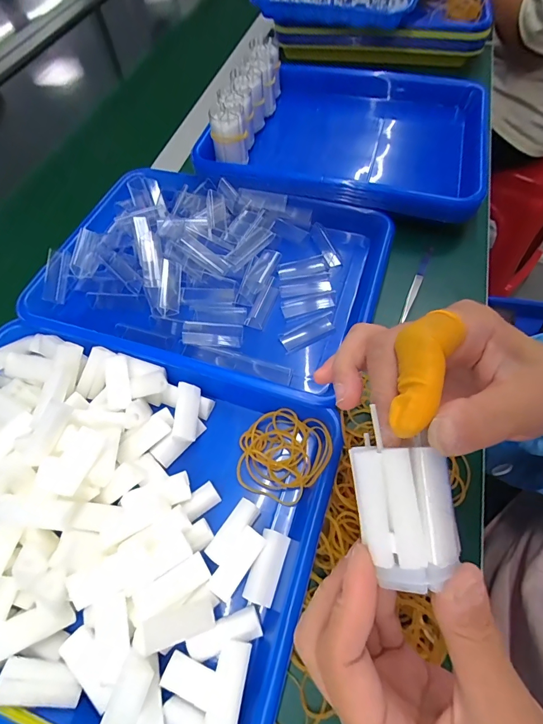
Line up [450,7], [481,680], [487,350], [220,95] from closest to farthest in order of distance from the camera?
[481,680] < [487,350] < [220,95] < [450,7]

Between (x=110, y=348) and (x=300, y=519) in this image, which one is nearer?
(x=300, y=519)

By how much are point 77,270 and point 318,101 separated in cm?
42.8

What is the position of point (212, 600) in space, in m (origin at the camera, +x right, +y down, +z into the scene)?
(-0.039, 0.154, 0.238)

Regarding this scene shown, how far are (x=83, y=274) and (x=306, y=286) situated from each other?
23.2 cm

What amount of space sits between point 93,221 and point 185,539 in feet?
1.11

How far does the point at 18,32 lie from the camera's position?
4.860 ft

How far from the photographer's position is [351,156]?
476 millimetres

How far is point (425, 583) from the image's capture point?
138mm

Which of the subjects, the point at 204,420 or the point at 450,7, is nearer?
the point at 204,420

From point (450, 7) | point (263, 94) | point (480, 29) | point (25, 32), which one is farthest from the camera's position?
point (25, 32)

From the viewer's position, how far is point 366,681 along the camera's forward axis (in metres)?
0.14

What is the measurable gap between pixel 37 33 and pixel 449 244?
192.3 cm

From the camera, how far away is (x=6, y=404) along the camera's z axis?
0.974 feet

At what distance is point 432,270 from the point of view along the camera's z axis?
419mm

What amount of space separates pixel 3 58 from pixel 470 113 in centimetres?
195.6

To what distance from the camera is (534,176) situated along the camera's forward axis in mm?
894

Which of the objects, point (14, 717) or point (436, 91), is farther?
point (436, 91)

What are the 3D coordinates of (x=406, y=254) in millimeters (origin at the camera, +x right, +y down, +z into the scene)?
(154, -123, 420)

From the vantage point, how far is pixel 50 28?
4.770 ft

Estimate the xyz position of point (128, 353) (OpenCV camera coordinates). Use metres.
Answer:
(-0.127, -0.008, 0.325)

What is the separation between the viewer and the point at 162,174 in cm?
46.3

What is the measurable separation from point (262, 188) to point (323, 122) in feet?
0.71
